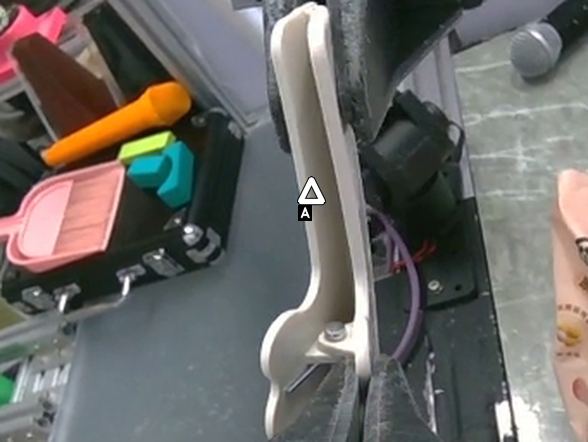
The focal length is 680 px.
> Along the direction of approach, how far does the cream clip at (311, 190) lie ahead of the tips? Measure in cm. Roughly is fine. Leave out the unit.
2
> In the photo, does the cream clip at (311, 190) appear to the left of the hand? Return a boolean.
true
